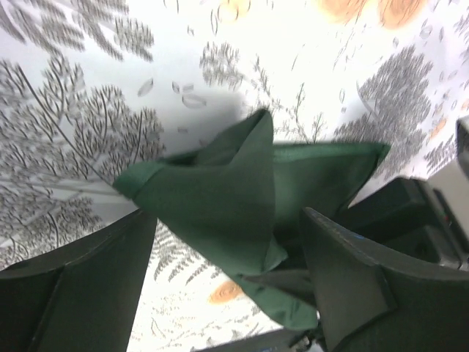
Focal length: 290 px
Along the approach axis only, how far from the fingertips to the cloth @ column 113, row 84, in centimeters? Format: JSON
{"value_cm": 1.0}
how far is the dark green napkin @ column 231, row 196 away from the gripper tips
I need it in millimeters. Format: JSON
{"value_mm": 28}
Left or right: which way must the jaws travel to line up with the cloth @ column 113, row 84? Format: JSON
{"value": "left"}
